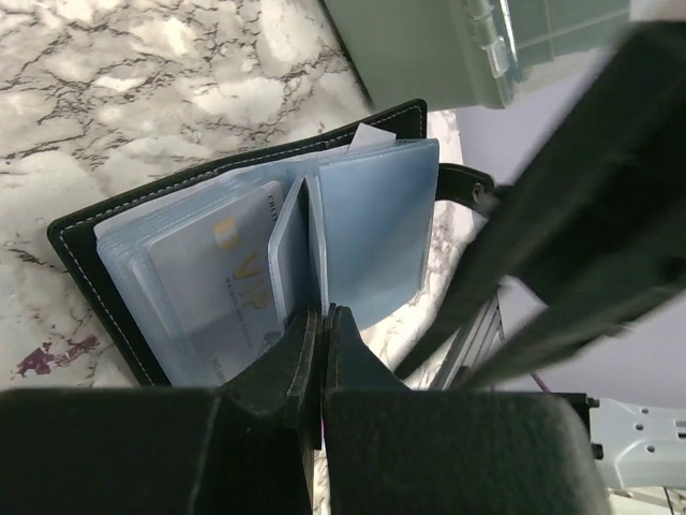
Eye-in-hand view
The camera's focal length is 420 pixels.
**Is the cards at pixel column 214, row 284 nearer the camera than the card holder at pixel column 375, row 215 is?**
Yep

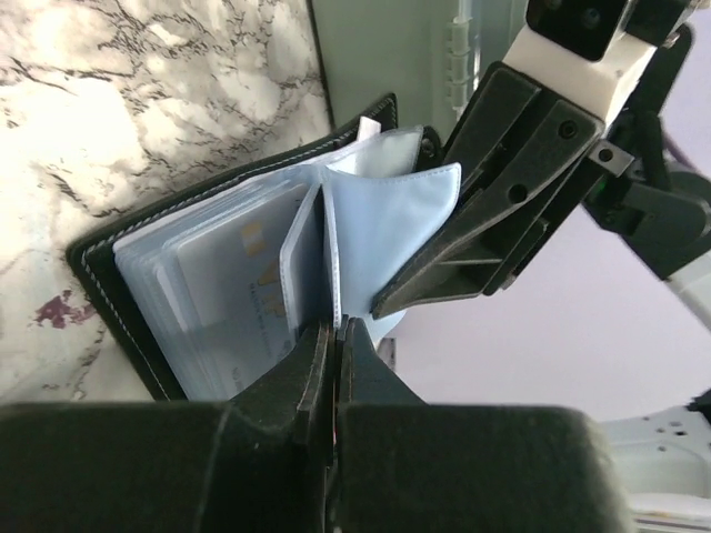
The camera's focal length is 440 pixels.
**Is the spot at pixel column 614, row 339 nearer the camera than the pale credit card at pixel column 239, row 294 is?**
Nope

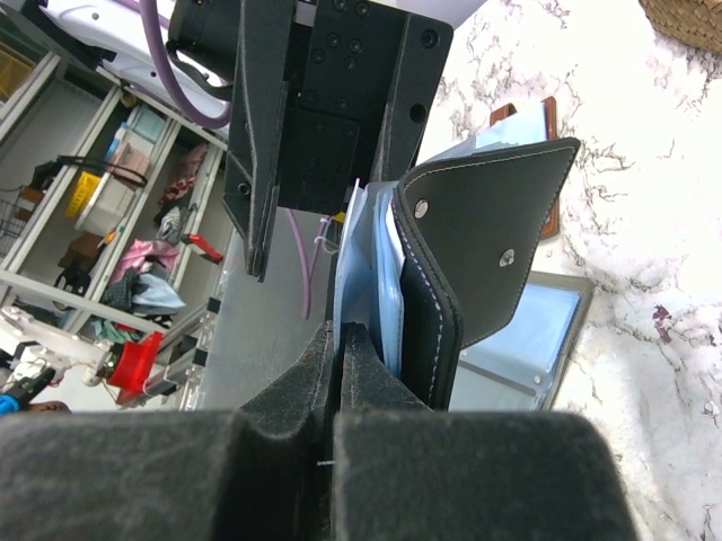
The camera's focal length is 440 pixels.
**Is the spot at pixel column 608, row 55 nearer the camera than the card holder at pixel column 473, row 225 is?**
Nope

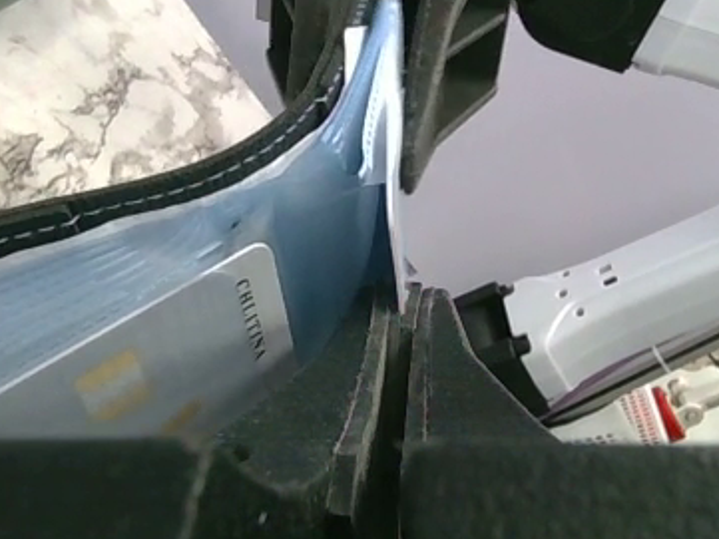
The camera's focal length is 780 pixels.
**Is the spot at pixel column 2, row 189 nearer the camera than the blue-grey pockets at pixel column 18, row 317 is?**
Nope

